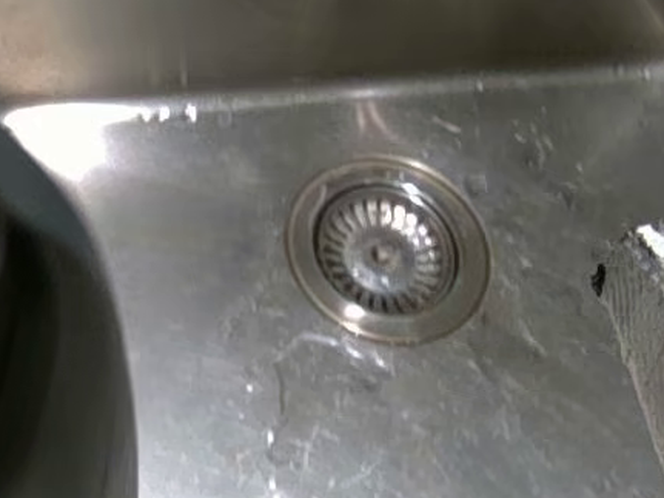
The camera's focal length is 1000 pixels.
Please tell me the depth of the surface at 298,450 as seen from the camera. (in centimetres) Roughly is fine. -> 50 cm.
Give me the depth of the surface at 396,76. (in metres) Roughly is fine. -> 0.60 m.
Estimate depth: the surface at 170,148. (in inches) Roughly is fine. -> 22 in.
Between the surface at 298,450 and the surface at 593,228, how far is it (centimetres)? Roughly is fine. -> 21 cm.
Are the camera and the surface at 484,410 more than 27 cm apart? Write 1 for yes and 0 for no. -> 1
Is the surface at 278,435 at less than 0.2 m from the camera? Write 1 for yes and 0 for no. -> 0
